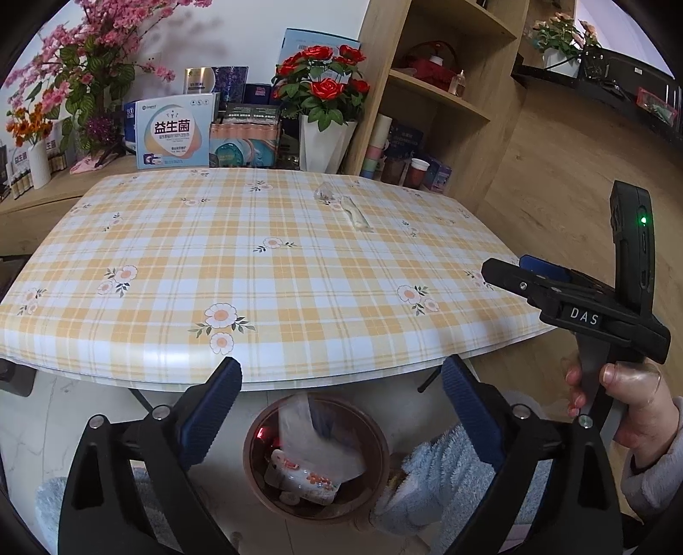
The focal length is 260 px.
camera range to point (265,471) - 471 millimeters
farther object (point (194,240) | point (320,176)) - Point (320,176)
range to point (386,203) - 650 millimeters
